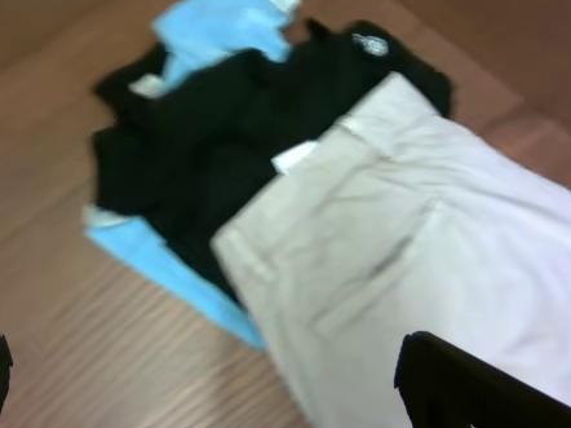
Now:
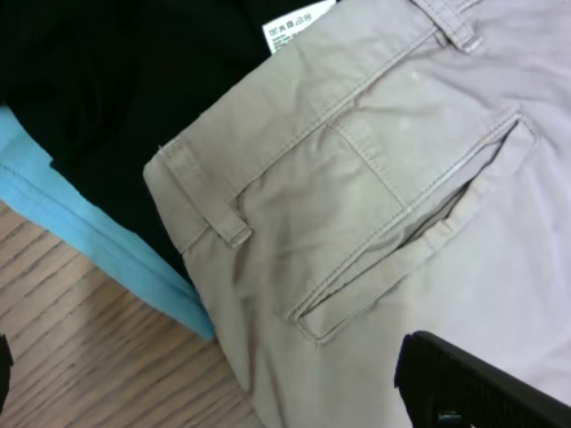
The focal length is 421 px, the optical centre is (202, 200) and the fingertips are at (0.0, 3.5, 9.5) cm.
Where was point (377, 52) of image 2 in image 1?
[340, 167]
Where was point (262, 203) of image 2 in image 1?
[282, 257]
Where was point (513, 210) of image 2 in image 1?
[444, 252]
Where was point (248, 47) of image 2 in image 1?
[264, 171]
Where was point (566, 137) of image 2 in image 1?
[472, 205]
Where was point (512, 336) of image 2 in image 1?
[465, 338]
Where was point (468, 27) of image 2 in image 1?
[394, 147]
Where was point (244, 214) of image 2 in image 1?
[272, 264]
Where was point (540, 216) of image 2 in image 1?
[466, 256]
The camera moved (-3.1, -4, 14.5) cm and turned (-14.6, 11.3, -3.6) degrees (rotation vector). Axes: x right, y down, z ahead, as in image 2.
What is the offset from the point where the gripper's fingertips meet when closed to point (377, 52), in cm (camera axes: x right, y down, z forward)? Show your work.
Same point in image 1: (340, 167)
Lens distortion: small
With the camera's turn undone = (340, 167) rotated by (14.6, -11.3, 3.6) degrees = (262, 65)
Parallax in x = 262 − 377 = -115 px
Pixels from centre = 262 − 202 = 60 px
Depth = (focal length × move right − pixels from centre × move ahead) ÷ parallax = (421 × (-3.1) − 60 × 14.5) ÷ (-115) = (-1305.1 − 870) ÷ (-115) = -2175.1 ÷ (-115) = 18.9 cm
Right of the camera = (x − centre x) × depth ÷ focal length = (377 − 202) × 18.9 ÷ 421 = 7.9 cm
Down from the camera = (y − centre y) × depth ÷ focal length = (52 − 200) × 18.9 ÷ 421 = -6.6 cm
From the fingertips = (right, down, depth) − fingertips = (7.9, -6.6, 18.9) − (0.0, 3.5, 9.5) = (7.9, -10.1, 9.4) cm
Would the fingertips close on that exact spot? no
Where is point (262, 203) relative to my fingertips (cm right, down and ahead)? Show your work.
Same point in image 1: (282, 257)
Lens distortion: small
With the camera's turn undone = (282, 257) rotated by (14.6, -11.3, 3.6) degrees = (197, 151)
Parallax in x = 197 − 262 = -65 px
Pixels from centre = 197 − 202 = -5 px
Depth = (focal length × move right − pixels from centre × move ahead) ÷ parallax = (421 × (-3.1) − (-5) × 14.5) ÷ (-65) = (-1305.1 − (-72.5)) ÷ (-65) = -1232.6 ÷ (-65) = 19.0 cm
Right of the camera = (x − centre x) × depth ÷ focal length = (262 − 202) × 19.0 ÷ 421 = 2.7 cm
Down from the camera = (y − centre y) × depth ÷ focal length = (203 − 200) × 19.0 ÷ 421 = 0.1 cm
From the fingertips = (right, down, depth) − fingertips = (2.7, 0.1, 19.0) − (0.0, 3.5, 9.5) = (2.7, -3.4, 9.5) cm
Would the fingertips close on that exact spot? no
